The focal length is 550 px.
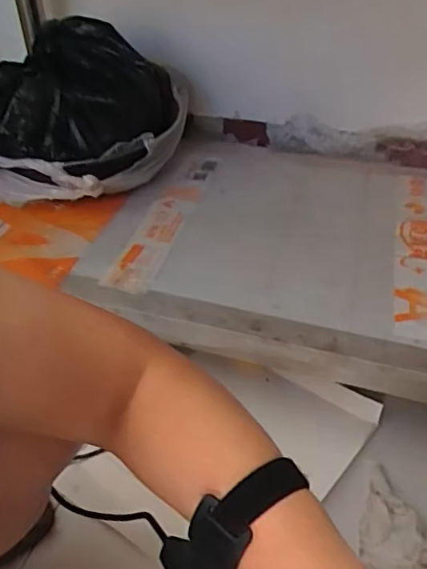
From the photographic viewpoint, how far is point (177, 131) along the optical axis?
84.8cm

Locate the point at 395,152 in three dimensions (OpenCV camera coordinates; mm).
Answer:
(318, -231, 949)

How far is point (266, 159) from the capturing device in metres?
0.943

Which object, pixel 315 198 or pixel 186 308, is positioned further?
pixel 315 198

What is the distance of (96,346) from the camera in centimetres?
32.7

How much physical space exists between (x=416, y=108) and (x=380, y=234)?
470 millimetres

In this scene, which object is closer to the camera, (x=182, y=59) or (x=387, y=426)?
(x=387, y=426)

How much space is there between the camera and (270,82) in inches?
42.77

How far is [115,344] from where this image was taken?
0.335 m

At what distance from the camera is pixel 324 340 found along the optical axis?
0.626 m

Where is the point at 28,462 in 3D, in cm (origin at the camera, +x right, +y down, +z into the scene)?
(-11.9, 11.4, 35.5)

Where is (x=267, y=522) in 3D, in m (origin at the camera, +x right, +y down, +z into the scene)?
(0.029, 0.128, 0.301)

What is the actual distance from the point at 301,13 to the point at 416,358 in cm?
62.1

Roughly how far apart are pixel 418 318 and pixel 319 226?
0.220 m

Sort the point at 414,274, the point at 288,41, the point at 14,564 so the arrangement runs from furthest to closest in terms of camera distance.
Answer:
1. the point at 288,41
2. the point at 414,274
3. the point at 14,564

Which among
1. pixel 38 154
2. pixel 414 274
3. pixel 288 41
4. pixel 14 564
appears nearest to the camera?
pixel 14 564

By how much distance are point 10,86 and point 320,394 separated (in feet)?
2.124

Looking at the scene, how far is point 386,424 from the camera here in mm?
747

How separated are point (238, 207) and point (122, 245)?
7.42 inches

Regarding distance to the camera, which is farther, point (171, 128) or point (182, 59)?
point (182, 59)

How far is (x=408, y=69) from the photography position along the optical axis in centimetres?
113.3

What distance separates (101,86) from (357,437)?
60.4 centimetres

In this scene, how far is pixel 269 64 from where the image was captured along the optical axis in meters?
1.040
